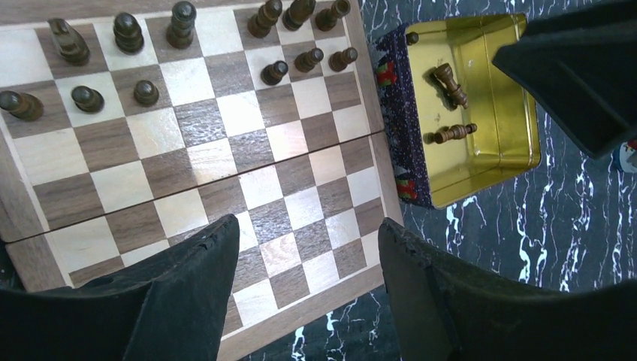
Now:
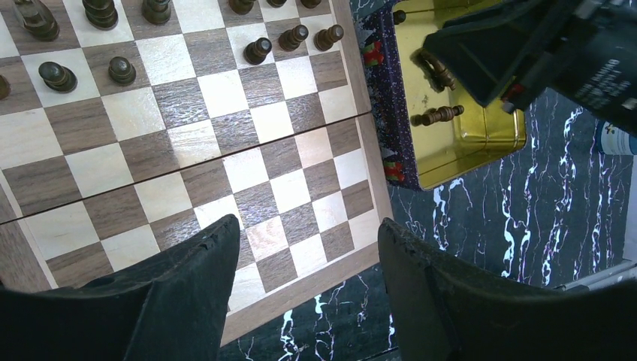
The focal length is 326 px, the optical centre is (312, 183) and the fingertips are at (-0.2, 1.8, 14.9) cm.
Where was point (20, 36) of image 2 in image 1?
[55, 61]
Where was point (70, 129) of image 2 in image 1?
[97, 148]
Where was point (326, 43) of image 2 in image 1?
[340, 64]
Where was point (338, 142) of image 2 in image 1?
[351, 160]
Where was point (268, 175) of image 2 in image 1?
[282, 192]
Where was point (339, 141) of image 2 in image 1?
[353, 159]
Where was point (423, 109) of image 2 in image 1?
[435, 127]
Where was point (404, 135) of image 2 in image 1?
[417, 154]
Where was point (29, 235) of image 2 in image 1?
[54, 248]
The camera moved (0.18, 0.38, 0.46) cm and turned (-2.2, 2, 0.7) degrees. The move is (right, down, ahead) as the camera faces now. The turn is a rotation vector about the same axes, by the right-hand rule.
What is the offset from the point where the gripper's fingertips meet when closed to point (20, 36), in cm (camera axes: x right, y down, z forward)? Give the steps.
Match in image 1: (55, 61)
Lens distortion: small
Corrected for the turn = (55, 61) rotated by (2.2, -2, -0.7) degrees = (30, 46)
Parallax in x = 30 - 20 = 10 px
Pixels from centre = 30 - 312 = -282 px
Depth = (focal length * move right - pixels from centre * move ahead) / parallax = (326 * 0.18 - (-282) * 0.46) / 10 = (58.68 - (-129.72)) / 10 = 188.4 / 10 = 18.8 cm
Right of the camera ≈ -17.1 cm
Down from the camera ≈ -8.6 cm
Offset = (right, down, depth) - fingertips = (-17.1, -8.6, 18.8) - (-0.2, 1.8, 14.9) = (-16.9, -10.4, 3.9) cm
Between the fingers? no
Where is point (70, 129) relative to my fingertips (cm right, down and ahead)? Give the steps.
Match in image 1: (97, 148)
Lens distortion: small
Corrected for the turn = (97, 148) rotated by (2.2, -2, -0.7) degrees = (79, 137)
Parallax in x = 79 - 70 = 9 px, too small to triangulate
Depth ≈ 19.8 cm
Right of the camera ≈ -14.9 cm
Down from the camera ≈ -3.3 cm
Offset = (right, down, depth) - fingertips = (-14.9, -3.3, 19.8) - (-0.2, 1.8, 14.9) = (-14.7, -5.1, 4.9) cm
Between the fingers? no
